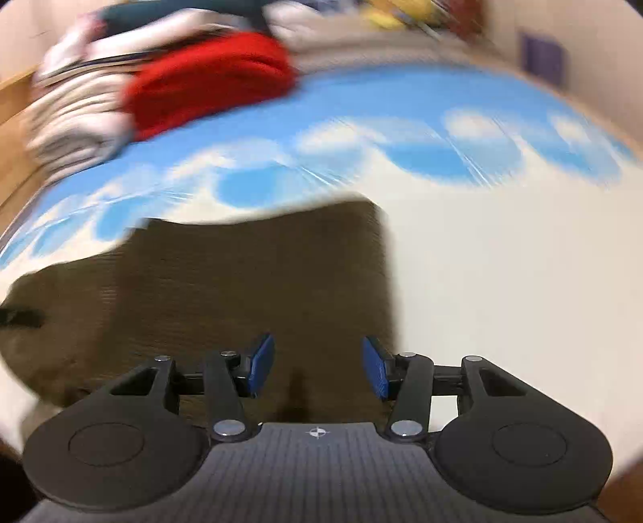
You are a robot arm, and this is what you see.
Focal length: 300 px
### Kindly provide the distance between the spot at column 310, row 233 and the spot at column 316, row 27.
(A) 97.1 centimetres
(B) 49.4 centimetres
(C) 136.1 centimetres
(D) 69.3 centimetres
C

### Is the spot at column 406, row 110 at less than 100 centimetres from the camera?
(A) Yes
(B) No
A

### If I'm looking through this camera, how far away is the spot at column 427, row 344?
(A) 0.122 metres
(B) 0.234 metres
B

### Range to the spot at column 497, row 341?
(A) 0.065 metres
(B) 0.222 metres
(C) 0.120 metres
B

